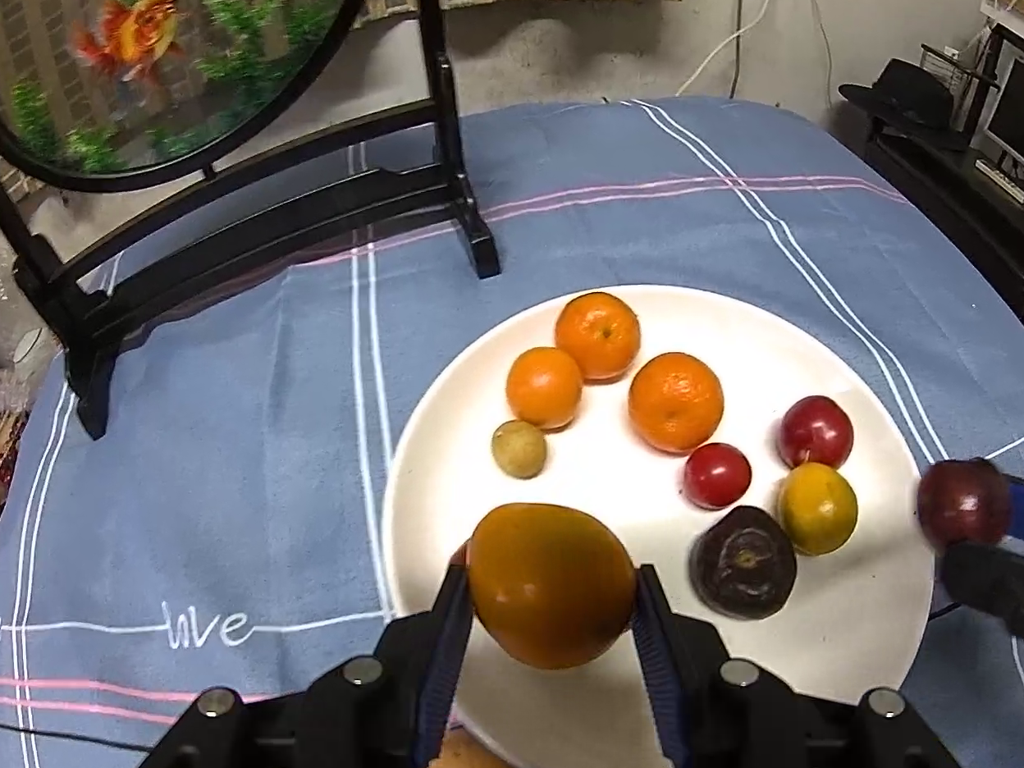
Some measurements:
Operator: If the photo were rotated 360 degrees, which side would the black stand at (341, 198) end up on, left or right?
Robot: Left.
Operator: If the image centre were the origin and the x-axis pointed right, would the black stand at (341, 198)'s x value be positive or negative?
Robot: Negative.
